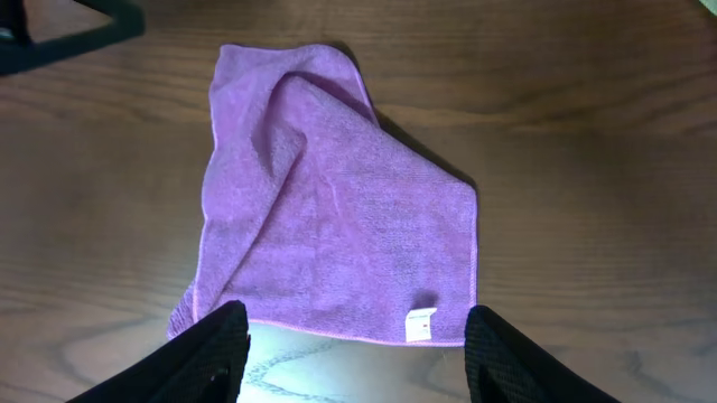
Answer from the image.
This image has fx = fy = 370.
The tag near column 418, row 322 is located 22.0 cm from the end effector's fingertips.
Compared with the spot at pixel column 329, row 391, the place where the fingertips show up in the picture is higher.
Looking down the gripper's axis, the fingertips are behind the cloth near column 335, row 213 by 20.7 cm.
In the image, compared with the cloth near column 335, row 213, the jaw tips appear lower.
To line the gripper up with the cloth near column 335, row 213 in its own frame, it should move 1.8 cm to the left and 6.9 cm down.
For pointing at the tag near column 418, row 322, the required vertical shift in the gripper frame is down.
